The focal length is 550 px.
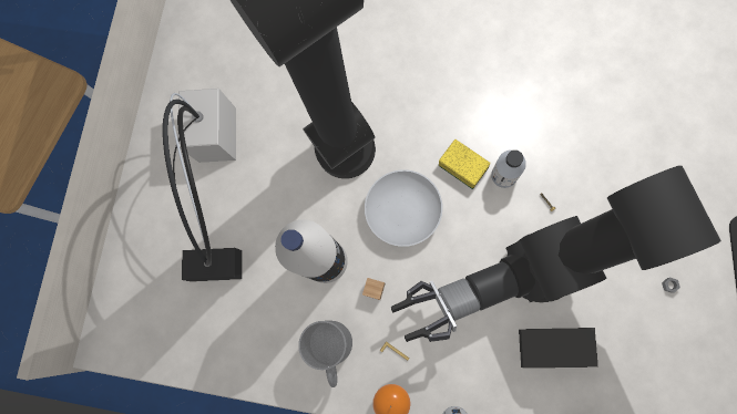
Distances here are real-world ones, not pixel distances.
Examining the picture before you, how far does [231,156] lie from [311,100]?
451mm

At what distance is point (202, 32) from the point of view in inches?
48.57

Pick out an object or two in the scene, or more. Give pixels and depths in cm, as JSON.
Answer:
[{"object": "sponge", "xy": [463, 164], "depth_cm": 108.3}, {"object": "cube", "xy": [374, 289], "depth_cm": 105.3}, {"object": "bottle", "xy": [508, 168], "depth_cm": 101.0}]

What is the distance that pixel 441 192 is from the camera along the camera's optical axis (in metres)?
1.115

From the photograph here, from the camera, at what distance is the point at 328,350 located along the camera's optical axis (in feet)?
3.502

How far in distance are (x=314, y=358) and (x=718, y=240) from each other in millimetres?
705

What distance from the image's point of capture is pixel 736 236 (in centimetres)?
103.7

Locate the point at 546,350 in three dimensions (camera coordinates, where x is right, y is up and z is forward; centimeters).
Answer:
(33.3, -26.8, 101.0)

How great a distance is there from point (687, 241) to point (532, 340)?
40.4 centimetres

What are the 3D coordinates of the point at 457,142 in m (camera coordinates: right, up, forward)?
(0.177, 0.129, 1.093)

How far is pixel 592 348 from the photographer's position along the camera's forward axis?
1004 millimetres

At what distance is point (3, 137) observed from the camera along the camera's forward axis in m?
1.550

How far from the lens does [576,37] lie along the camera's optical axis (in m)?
1.156

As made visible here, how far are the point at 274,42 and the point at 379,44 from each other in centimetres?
72.3

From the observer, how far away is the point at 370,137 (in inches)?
40.60
